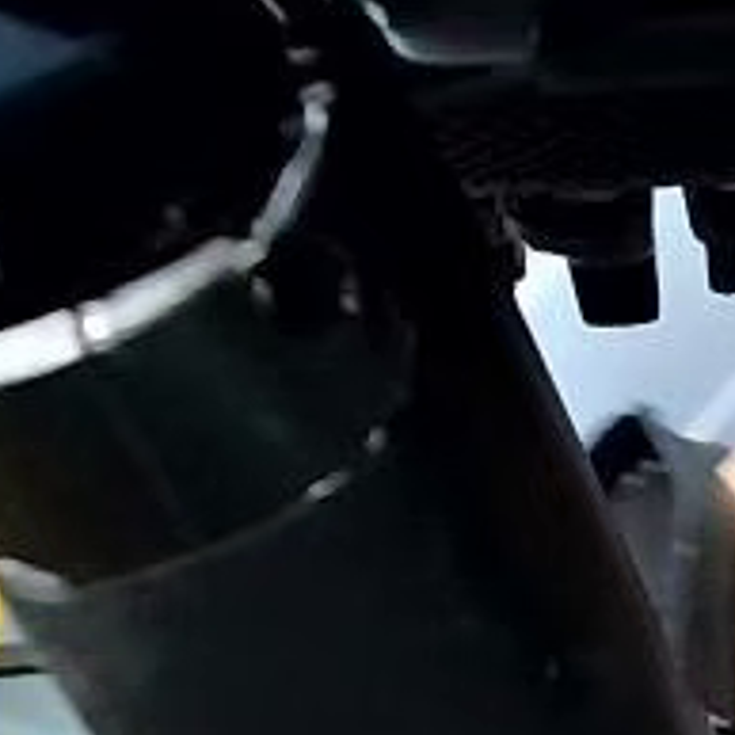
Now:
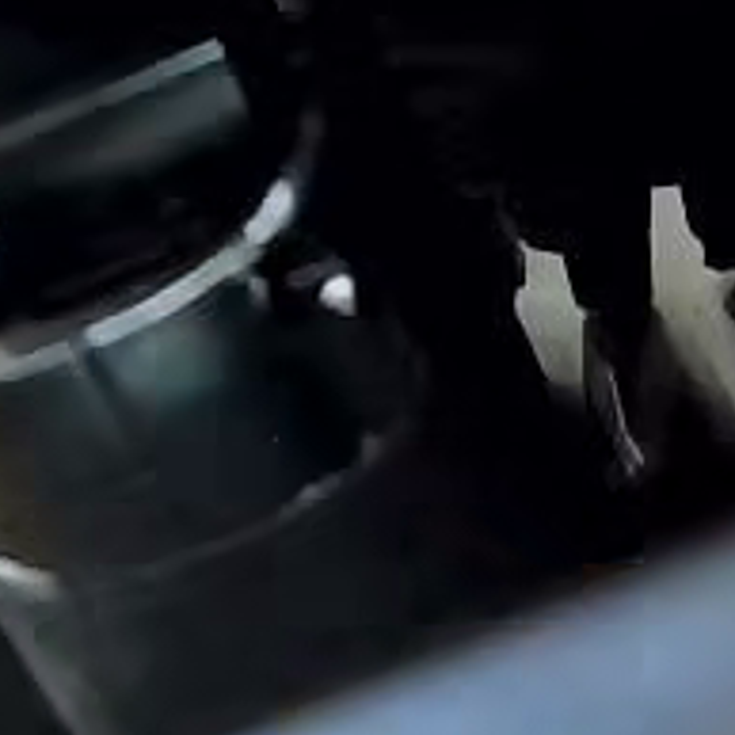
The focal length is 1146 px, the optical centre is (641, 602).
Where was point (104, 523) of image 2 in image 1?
on the gripper
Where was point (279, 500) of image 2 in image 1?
on the gripper
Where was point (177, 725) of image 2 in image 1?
on the gripper
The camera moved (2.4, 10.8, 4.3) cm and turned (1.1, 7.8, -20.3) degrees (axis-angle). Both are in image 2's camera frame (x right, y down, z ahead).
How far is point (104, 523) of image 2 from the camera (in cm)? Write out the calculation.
In image 1: it moves with the camera, so can't triangulate
Depth by eye ≈ 6.1 cm
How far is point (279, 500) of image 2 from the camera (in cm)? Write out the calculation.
In image 1: it moves with the camera, so can't triangulate
Depth by eye ≈ 6.2 cm
